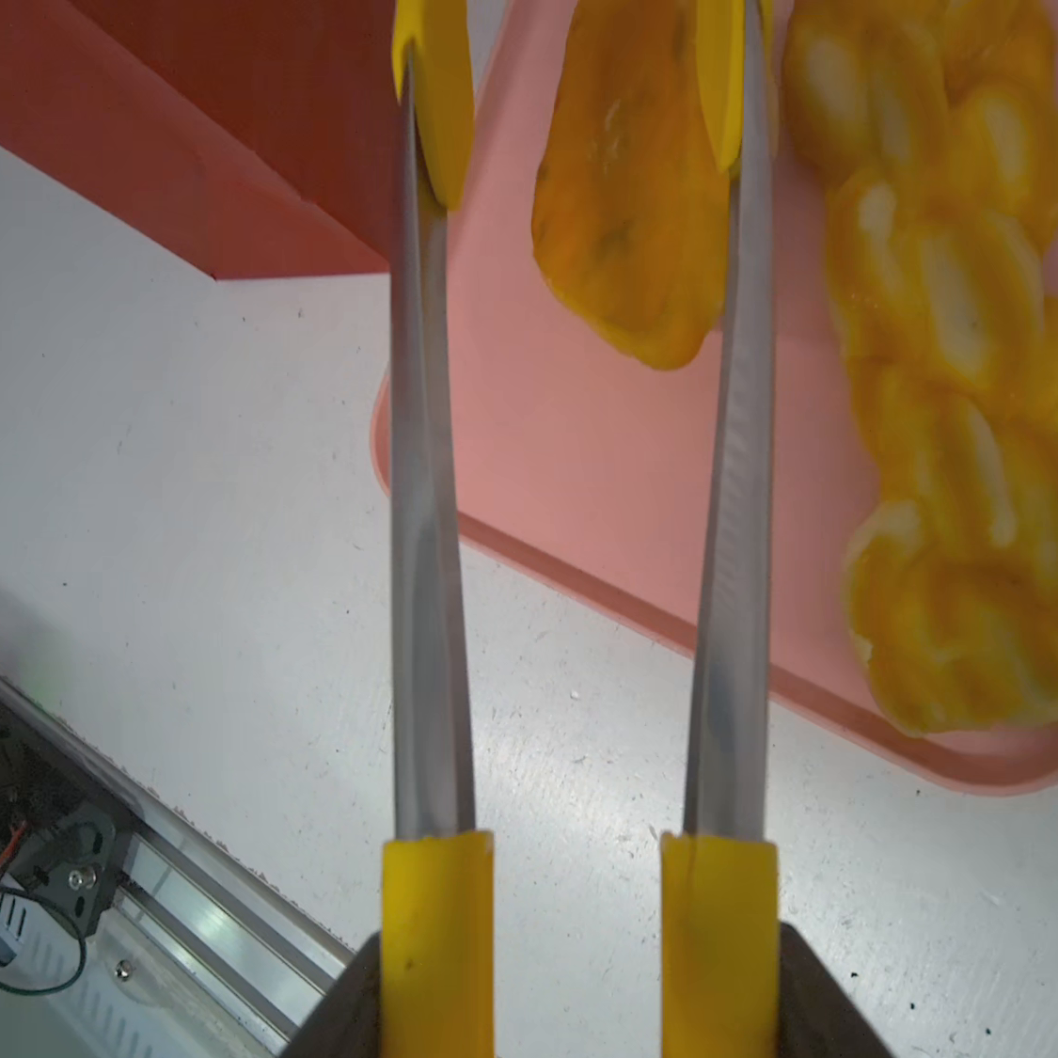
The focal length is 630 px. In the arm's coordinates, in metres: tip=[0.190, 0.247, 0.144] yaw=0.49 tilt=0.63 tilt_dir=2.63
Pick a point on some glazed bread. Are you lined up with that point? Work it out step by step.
Glazed bread: at (627, 213)
Spot straight below the gripper: (561, 949)
Offset right in the image ≈ -0.003 m
Offset up in the image ≈ 0.137 m
Image right, in the arm's axes = (cos(yaw), sin(yaw)) = (cos(0.49), sin(0.49)) = (0.882, 0.471)
Image up, in the arm's axes = (-sin(yaw), cos(yaw)) = (-0.471, 0.882)
Move = offset right × image right + offset up × image up = -0.003 × (0.882, 0.471) + 0.137 × (-0.471, 0.882) = (-0.067, 0.119) m
Target = tip + move = (0.190, 0.247) + (-0.067, 0.119) = (0.123, 0.366) m
Distance to move = √((-0.067)² + 0.119²) = 0.137 m
Lined up (within 0.02 m)? 0.137 ≥ 0.02, so no
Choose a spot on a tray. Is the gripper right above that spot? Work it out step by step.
Tray: at (566, 467)
Spot straight below the gripper: (561, 949)
Offset right in the image ≈ -0.042 m
Offset up in the image ≈ 0.098 m
Image right, in the arm's axes = (cos(yaw), sin(yaw)) = (cos(0.49), sin(0.49)) = (0.882, 0.471)
Image up, in the arm's axes = (-sin(yaw), cos(yaw)) = (-0.471, 0.882)
Move = offset right × image right + offset up × image up = -0.042 × (0.882, 0.471) + 0.098 × (-0.471, 0.882) = (-0.083, 0.067) m
Target = tip + move = (0.190, 0.247) + (-0.083, 0.067) = (0.107, 0.314) m
Distance to move = √((-0.083)² + 0.067²) = 0.107 m
Lined up (within 0.02 m)? 0.107 ≥ 0.02, so no
